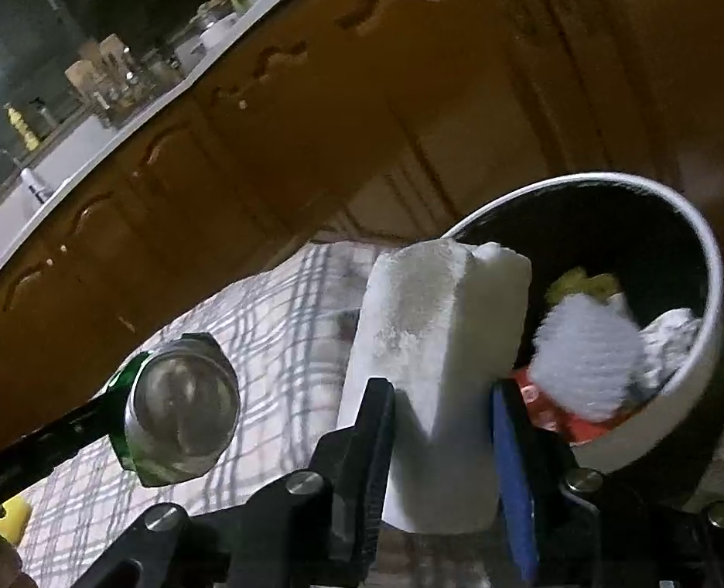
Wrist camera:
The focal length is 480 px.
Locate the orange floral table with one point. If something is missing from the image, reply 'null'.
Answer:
null
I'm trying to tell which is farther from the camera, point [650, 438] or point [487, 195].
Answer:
point [487, 195]
